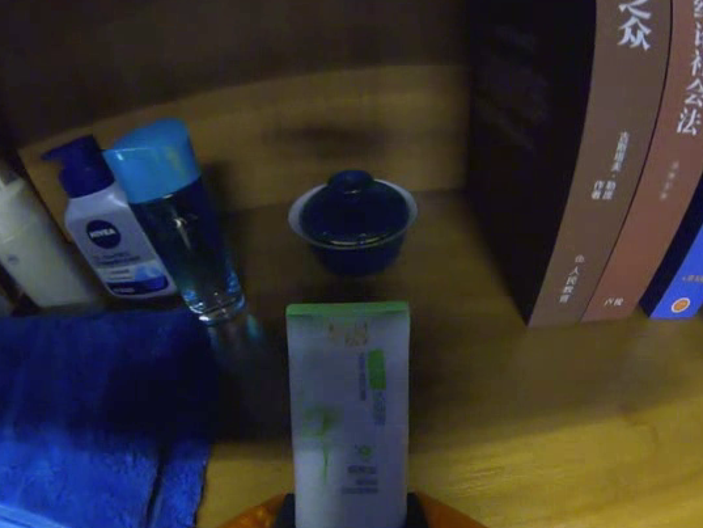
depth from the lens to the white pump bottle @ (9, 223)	20 centimeters
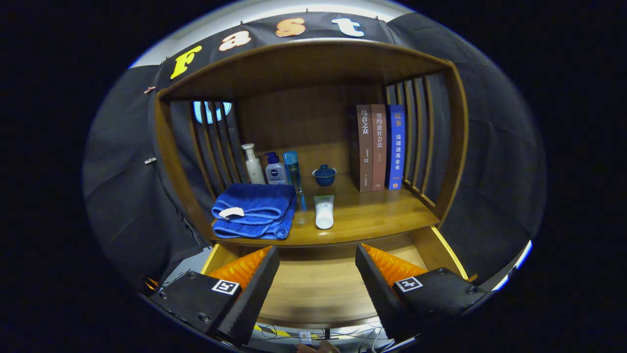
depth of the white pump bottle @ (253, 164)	44 centimeters
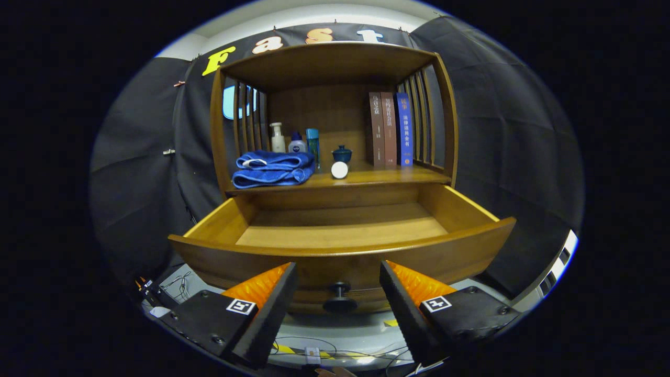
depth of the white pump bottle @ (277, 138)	51 centimeters
